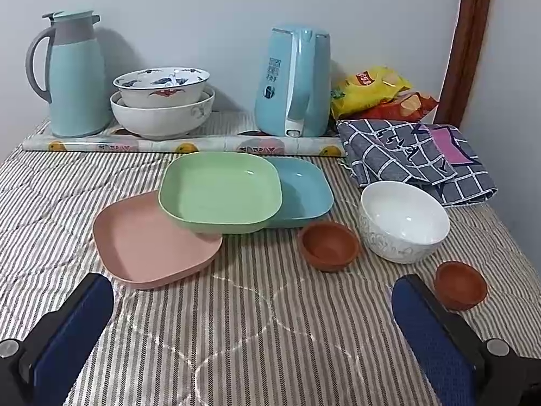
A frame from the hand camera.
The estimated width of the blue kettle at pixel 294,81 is 13.2 cm.
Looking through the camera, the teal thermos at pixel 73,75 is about 52.4 cm away.
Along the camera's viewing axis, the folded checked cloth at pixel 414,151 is 54.1 cm out.
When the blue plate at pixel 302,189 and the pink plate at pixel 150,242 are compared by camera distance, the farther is the blue plate.
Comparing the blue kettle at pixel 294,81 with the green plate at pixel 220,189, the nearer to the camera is the green plate.
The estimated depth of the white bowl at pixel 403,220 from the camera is 42.2 cm.
